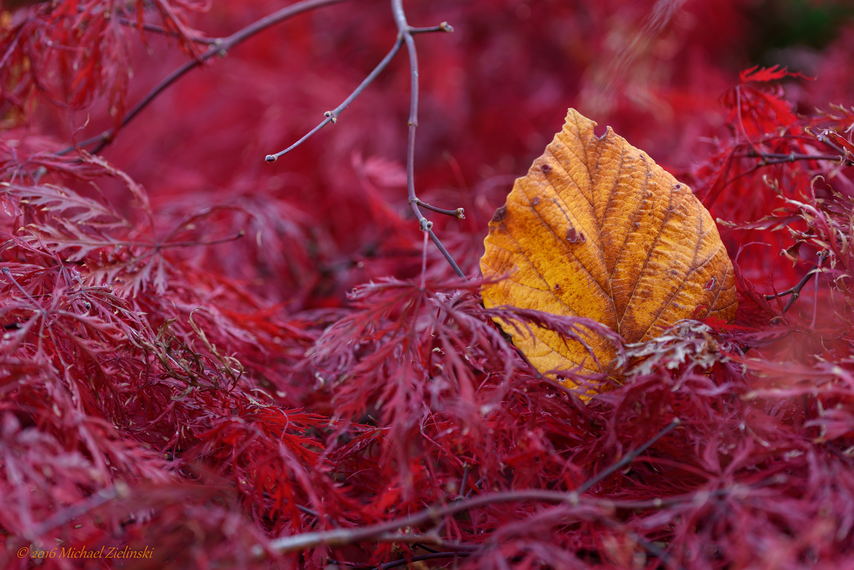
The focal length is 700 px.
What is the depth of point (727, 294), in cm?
21.7
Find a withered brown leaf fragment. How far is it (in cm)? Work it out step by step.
Pixel: (604, 249)
Edges: (491, 224), (734, 280)
Span in pixels = sqrt((734 - 491)**2 + (280 - 224)**2) = 249 px
Physical span ~ 7.7 cm
Depth = focal length * physical span / span in pixels = 700 * 7.7 / 249 = 21.6 cm
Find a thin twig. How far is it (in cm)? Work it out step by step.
Pixel: (460, 506)
Edges: (272, 548), (689, 496)
Span in pixels = sqrt((689 - 272)**2 + (548 - 496)**2) = 420 px
Physical span ~ 10.0 cm
Depth = focal length * physical span / span in pixels = 700 * 10.0 / 420 = 16.7 cm
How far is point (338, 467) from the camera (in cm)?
22.1
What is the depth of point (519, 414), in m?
0.203
